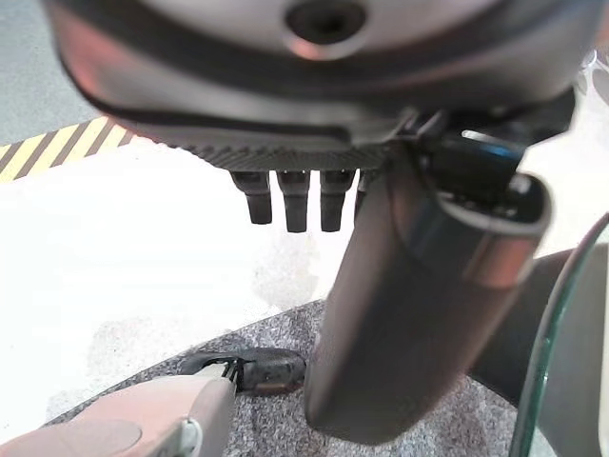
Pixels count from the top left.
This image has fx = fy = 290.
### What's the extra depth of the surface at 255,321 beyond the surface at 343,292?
The extra depth of the surface at 255,321 over the surface at 343,292 is 17.2 inches.

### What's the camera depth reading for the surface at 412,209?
The surface at 412,209 appears at a camera distance of 1.8 inches.

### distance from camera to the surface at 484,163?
The surface at 484,163 appears at a camera distance of 1.9 inches.

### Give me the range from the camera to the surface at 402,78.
The surface at 402,78 lies at roughly 1.9 inches from the camera.

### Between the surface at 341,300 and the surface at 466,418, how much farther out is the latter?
Relative to the camera, the surface at 466,418 is deeper than the surface at 341,300 by 16.4 inches.

